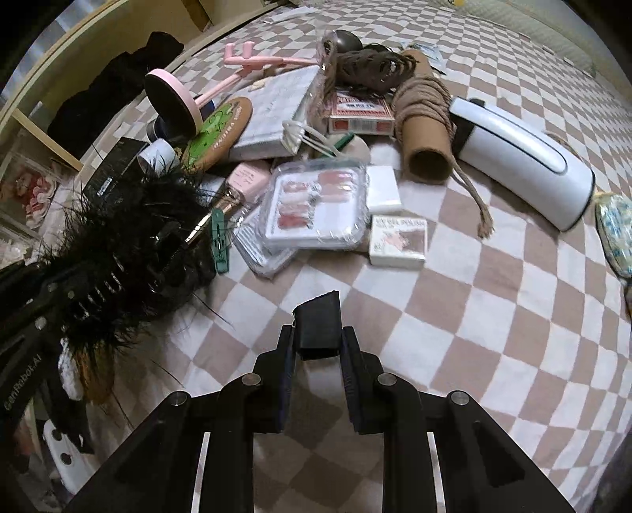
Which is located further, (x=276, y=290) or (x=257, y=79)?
(x=257, y=79)

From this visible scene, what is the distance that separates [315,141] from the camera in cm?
17.1

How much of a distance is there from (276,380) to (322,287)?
9.9cm

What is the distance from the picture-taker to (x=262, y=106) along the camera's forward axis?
17.7cm

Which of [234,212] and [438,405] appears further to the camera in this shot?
[234,212]

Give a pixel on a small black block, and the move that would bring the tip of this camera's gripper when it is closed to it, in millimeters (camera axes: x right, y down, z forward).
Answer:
(318,325), offset (-1, -12, -20)

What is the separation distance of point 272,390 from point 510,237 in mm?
193

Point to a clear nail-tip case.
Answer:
[316,205]

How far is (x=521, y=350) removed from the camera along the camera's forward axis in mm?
119

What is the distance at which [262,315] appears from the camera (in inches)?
6.82

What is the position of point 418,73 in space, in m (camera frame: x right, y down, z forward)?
(0.095, -0.188, 0.159)

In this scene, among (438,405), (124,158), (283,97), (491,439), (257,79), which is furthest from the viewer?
(257,79)

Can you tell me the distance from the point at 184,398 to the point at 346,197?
146 millimetres

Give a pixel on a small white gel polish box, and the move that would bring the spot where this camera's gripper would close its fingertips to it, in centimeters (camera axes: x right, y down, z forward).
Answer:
[398,242], offset (5.2, -5.6, 2.5)

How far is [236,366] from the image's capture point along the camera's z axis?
16.3 cm

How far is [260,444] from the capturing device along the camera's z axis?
138 mm

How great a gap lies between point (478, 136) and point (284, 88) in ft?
0.552

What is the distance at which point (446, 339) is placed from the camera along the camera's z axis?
13.9 centimetres

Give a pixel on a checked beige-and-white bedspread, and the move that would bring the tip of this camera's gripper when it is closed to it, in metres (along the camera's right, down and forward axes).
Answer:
[493, 336], offset (0.117, 0.006, 0.000)

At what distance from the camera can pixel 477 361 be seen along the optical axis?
0.127 m

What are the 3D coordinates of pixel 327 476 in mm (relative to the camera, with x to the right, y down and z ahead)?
(6, 137, 121)
